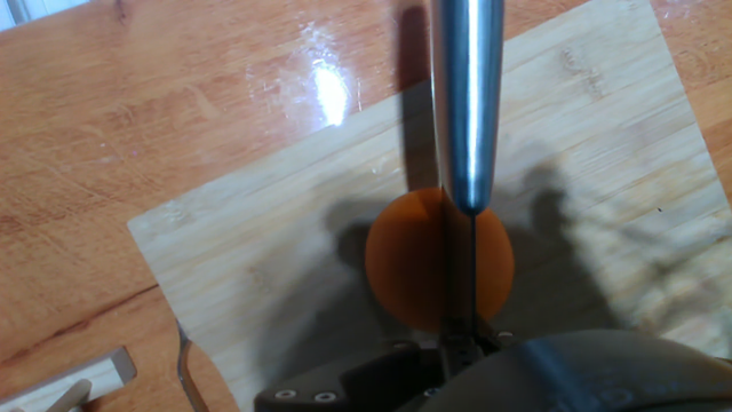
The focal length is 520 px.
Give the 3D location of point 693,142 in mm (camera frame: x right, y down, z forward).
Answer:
(194, -40, 315)

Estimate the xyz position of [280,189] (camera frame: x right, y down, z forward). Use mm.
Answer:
(-54, -11, 303)

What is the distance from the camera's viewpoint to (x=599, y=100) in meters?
0.309

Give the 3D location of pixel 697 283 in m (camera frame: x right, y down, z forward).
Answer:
(0.202, 0.047, 0.324)

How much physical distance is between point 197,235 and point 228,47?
113 mm

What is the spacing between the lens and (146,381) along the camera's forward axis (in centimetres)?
32.6

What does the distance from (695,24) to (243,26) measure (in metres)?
0.282

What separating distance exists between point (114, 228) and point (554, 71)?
11.02 inches

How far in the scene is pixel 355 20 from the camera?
0.314 m

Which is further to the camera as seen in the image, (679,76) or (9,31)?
(679,76)

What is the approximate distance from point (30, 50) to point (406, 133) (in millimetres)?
226

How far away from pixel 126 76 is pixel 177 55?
0.107 ft

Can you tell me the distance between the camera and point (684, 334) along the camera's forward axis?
32.8cm

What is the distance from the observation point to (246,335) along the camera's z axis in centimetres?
31.0

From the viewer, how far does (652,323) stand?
32.5cm

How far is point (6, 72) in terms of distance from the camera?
11.96 inches

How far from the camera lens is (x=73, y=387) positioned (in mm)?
297

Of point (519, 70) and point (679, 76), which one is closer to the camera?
point (519, 70)

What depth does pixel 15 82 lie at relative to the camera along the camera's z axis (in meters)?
0.305

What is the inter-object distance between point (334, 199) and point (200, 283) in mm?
93
